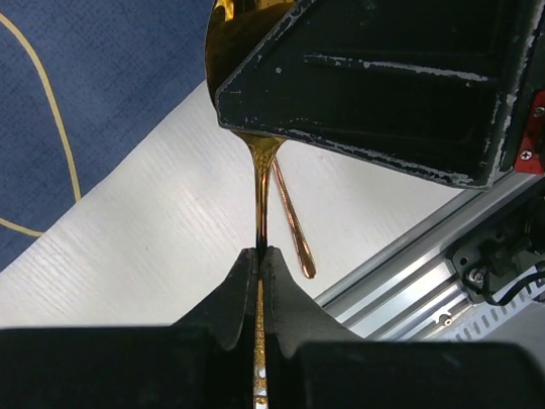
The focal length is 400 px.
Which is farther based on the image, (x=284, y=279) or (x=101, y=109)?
(x=101, y=109)

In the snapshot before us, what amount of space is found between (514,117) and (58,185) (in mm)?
268

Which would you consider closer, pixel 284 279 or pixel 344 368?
pixel 344 368

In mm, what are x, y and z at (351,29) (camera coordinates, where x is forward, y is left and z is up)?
(96, -19, 42)

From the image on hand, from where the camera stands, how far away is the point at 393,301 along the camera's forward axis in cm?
36.9

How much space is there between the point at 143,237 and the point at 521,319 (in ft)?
1.27

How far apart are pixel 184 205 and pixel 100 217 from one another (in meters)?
0.06

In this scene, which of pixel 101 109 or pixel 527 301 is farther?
pixel 527 301

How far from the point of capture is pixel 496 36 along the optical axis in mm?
82

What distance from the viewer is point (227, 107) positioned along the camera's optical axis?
0.12 m

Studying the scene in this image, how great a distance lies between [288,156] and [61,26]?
0.17 metres

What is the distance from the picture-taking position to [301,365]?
3.3cm

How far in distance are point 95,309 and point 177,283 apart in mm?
66

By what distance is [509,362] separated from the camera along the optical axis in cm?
3.2

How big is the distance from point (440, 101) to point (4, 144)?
267 millimetres

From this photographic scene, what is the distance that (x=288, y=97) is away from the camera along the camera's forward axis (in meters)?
0.11

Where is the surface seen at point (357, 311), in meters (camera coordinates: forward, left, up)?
(0.362, -0.078, -0.098)

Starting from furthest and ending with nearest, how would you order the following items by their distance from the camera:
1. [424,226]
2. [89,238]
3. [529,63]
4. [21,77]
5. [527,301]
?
1. [527,301]
2. [424,226]
3. [89,238]
4. [21,77]
5. [529,63]

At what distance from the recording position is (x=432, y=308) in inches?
14.99

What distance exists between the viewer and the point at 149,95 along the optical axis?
0.858ft

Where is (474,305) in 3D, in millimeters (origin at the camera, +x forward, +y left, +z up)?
(391, -198, -99)

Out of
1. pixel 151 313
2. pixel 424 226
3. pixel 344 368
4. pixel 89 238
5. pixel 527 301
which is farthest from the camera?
pixel 527 301

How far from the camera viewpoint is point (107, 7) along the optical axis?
9.46 inches
